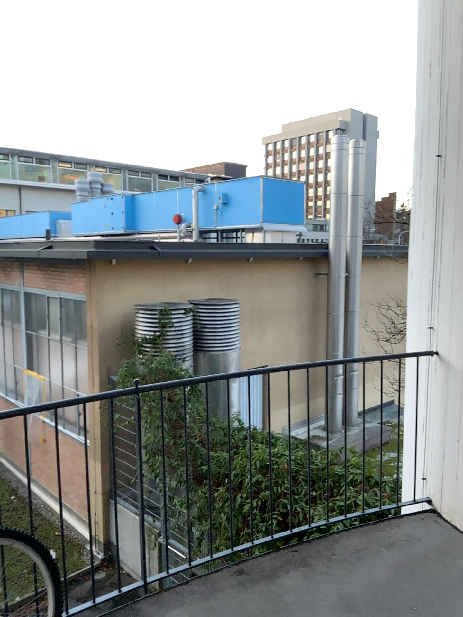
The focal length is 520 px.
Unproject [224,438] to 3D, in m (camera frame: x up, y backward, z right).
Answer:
(-0.72, -2.72, -0.03)

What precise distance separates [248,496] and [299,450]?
38 cm

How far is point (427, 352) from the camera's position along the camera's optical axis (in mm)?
3291

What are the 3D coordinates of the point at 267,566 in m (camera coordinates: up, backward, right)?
(-1.38, -2.70, 0.19)

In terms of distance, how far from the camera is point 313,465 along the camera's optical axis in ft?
9.86

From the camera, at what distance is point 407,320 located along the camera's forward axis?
11.6 ft

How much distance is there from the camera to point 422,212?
3.39 metres

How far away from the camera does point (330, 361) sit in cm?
296

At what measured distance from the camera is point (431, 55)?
126 inches

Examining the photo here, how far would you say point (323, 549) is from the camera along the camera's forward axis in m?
2.83

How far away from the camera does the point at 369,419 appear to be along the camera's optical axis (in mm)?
3164

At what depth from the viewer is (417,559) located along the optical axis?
274 centimetres

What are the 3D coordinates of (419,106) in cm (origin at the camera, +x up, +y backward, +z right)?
(126, -332, 122)

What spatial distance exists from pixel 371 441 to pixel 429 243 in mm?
1305

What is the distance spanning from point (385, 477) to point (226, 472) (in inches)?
42.9
